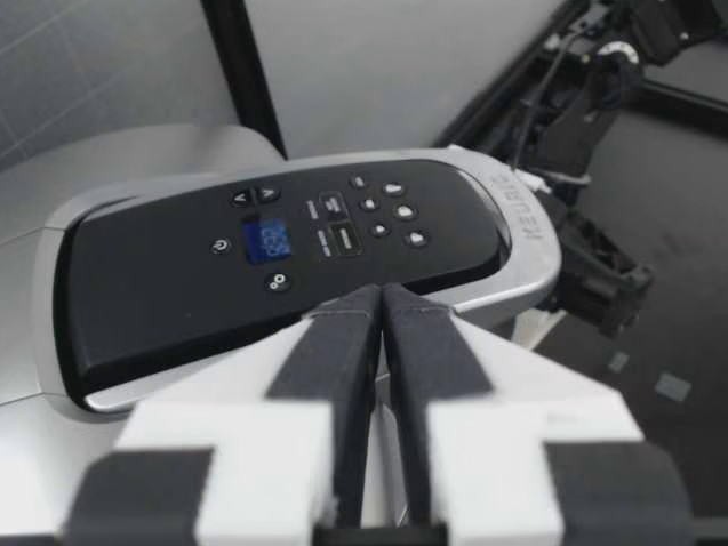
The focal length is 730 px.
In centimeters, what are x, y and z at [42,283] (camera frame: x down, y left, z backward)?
(0.4, 12.9, -29.6)

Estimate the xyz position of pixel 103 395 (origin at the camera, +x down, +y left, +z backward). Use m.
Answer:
(0.044, 0.093, -0.264)

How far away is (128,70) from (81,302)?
206 mm

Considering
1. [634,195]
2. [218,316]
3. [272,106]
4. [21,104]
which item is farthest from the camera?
[634,195]

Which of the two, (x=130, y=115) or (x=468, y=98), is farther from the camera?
(x=468, y=98)

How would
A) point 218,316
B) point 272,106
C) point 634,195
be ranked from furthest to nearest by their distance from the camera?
point 634,195
point 272,106
point 218,316

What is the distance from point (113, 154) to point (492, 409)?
1.084ft

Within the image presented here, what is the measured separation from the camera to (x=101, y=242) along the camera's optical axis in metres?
0.306

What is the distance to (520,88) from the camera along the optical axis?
76.3 centimetres

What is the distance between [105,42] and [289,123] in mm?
166

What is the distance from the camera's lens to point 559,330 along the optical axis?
59.0cm

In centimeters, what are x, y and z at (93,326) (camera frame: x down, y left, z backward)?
(2.0, 10.1, -27.7)

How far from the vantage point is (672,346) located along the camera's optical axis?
0.570 meters

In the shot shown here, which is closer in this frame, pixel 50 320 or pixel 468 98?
pixel 50 320

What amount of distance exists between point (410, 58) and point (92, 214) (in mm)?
405

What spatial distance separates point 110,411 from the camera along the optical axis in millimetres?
261

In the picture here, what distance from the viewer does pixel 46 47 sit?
0.391 meters

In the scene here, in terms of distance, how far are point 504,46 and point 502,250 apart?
1.747 ft

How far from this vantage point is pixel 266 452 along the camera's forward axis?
6.1cm

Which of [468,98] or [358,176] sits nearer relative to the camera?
[358,176]

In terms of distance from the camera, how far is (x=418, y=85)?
680 millimetres

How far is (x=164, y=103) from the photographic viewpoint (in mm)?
471

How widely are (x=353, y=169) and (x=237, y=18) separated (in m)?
0.198
